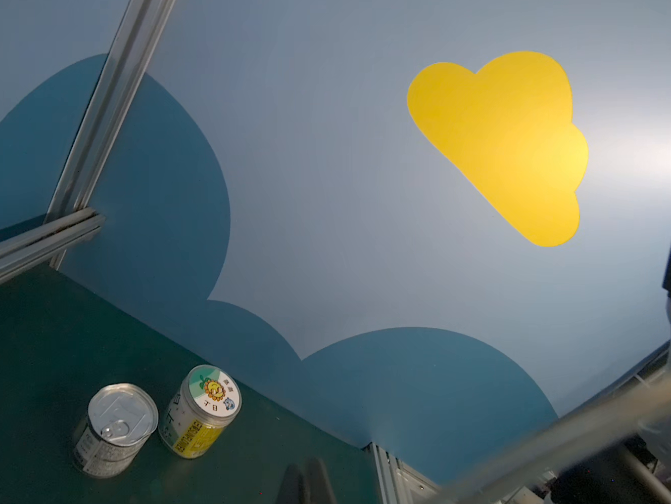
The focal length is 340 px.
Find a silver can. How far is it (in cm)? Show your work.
Location: (116, 428)
Endpoints: (87, 412), (139, 450)
Apparent size = sqrt((139 - 87)**2 + (450 - 412)**2) = 64 px
Physical size ~ 6.4 cm
Distance from the camera = focal length * physical size / apparent size = 340 * 6.4 / 64 = 34.0 cm
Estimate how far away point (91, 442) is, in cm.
34.7
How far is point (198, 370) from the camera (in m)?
0.460
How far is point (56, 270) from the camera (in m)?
0.535
